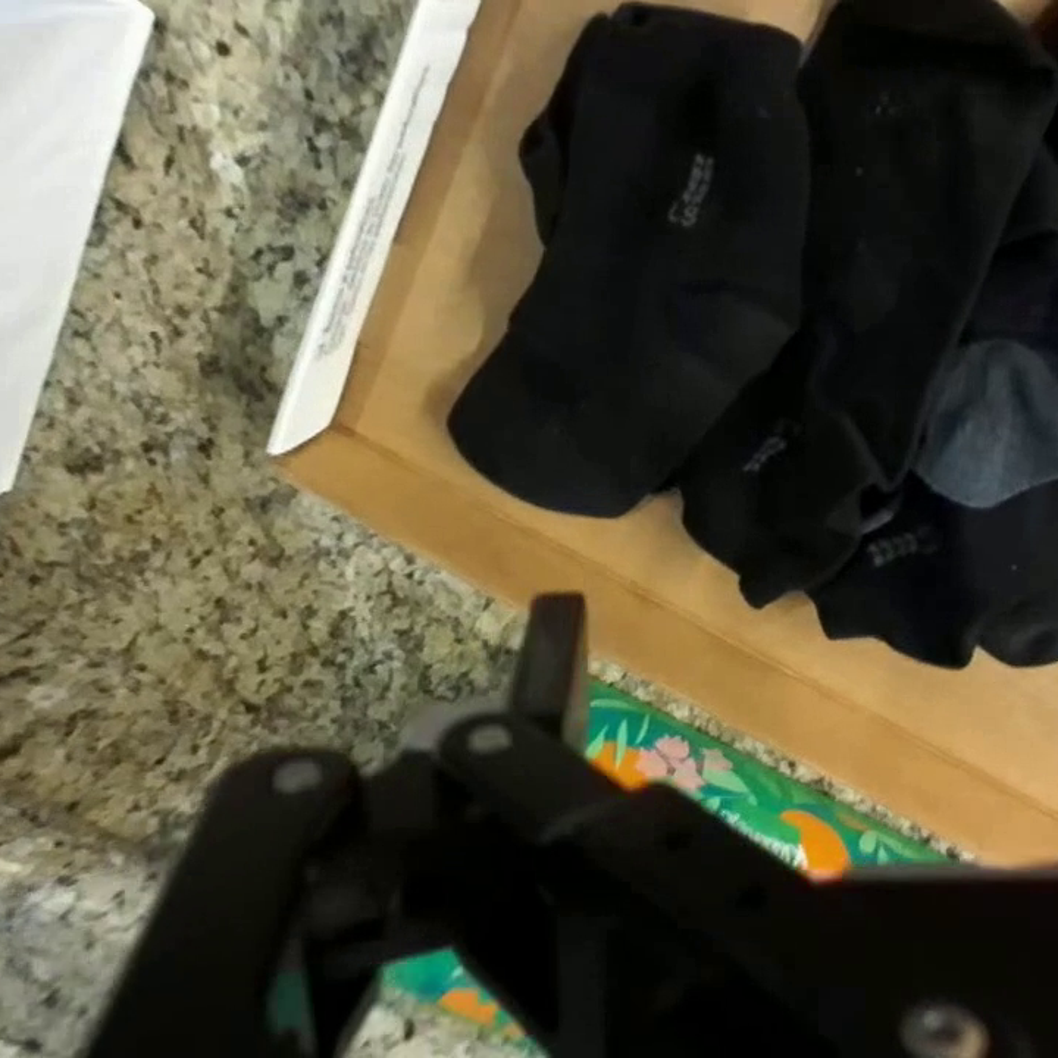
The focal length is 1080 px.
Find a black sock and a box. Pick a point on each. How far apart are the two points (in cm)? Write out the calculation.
Black sock: at (660, 303), depth ≈ 35.6 cm
Box: at (1026, 758), depth ≈ 45.3 cm
Gap across the image ≈ 22.9 cm
Depth gap = 45.3 - 35.6 = 9.7 cm
Straight-line distance = √(gap across the image² + depth gap²) = √(22.9² + 9.7²) = 24.9 cm
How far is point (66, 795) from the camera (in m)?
0.457
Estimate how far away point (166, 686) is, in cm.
52.2
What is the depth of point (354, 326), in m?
0.405
